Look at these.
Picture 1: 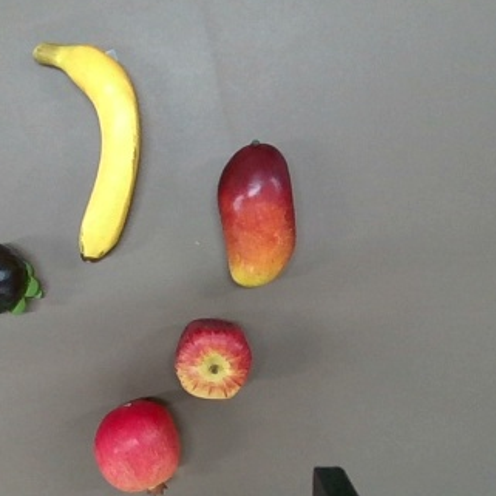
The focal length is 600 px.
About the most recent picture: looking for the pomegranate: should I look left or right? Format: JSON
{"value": "left"}
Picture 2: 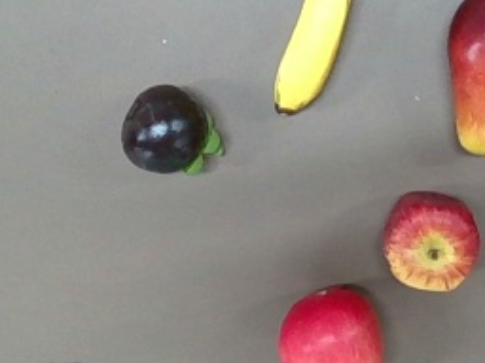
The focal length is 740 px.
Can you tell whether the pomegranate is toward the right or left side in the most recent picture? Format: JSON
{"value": "right"}
